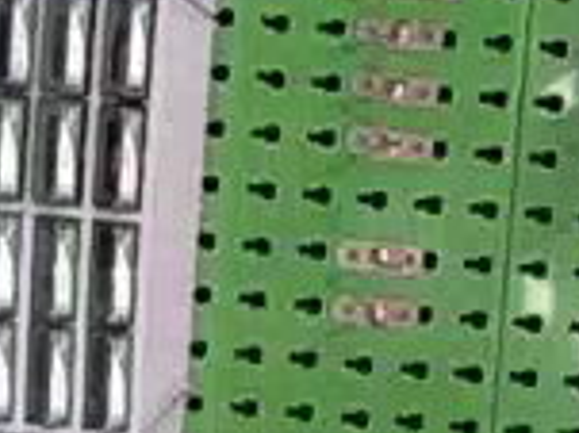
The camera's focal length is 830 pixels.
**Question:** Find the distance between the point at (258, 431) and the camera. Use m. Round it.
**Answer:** 0.77 meters

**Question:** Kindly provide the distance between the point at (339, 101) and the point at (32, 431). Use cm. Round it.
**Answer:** 36 centimeters

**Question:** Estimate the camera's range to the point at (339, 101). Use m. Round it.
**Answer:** 0.74 meters

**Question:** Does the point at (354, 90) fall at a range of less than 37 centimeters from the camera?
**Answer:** no

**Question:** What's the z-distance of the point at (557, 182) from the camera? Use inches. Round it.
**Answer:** 28 inches

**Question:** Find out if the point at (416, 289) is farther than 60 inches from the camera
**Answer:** no

